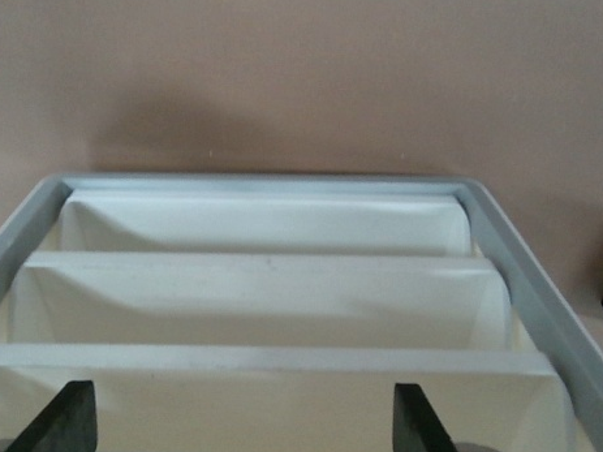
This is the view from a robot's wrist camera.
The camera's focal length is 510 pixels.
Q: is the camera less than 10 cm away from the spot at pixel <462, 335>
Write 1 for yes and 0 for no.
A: 0
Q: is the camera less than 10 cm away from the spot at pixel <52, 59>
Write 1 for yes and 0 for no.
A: 0
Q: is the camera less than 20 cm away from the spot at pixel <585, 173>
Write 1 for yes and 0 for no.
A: 0
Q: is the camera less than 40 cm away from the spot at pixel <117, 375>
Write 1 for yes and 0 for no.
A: 1
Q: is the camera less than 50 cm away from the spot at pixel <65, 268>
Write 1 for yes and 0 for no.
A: 1
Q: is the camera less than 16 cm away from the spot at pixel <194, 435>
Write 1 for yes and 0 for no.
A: 0
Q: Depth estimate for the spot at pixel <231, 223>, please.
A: Roughly 32.5 cm
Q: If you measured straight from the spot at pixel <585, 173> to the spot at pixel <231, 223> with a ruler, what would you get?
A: Roughly 22.9 cm
